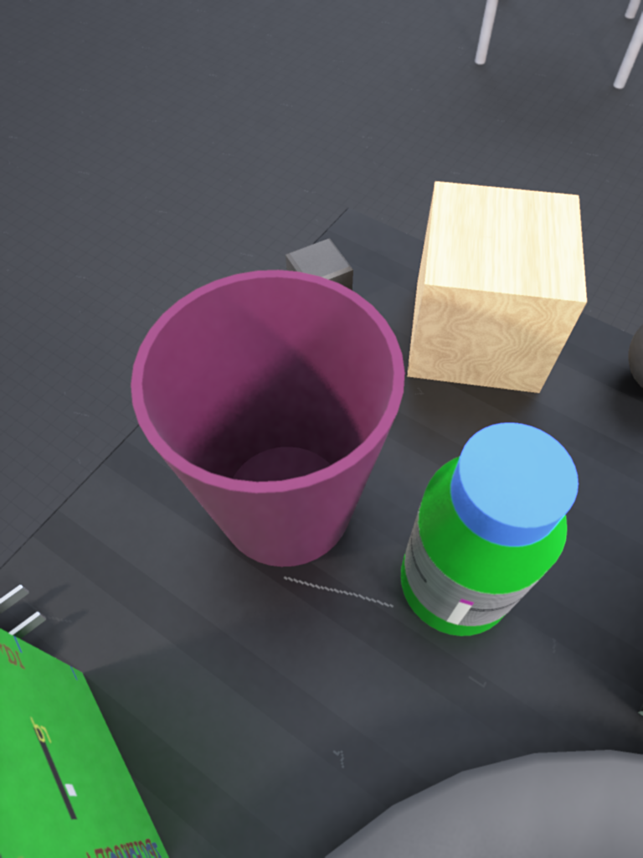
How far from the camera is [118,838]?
0.522 feet

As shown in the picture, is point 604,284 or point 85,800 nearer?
point 85,800

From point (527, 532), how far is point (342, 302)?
86 mm

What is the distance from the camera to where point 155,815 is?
198 mm

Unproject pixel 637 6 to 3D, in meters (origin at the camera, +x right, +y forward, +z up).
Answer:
(0.933, 1.846, 1.247)

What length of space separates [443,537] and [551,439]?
0.040 m

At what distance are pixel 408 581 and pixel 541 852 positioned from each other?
0.085 m

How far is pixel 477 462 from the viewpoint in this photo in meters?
0.162

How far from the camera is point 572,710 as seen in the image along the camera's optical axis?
0.213 meters

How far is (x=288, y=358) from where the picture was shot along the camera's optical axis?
22.0 centimetres

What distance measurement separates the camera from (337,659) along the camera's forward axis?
222 mm

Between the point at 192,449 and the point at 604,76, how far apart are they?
1972 mm

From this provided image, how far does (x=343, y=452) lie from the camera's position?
241 millimetres

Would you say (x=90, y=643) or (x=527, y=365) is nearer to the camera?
(x=90, y=643)

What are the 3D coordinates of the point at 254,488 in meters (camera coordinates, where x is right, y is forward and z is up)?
(-0.017, 0.156, -0.015)

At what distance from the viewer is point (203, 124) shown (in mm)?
1618

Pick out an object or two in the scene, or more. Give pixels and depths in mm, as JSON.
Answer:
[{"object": "cup", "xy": [271, 405], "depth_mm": 240}]

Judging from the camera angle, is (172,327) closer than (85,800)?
No
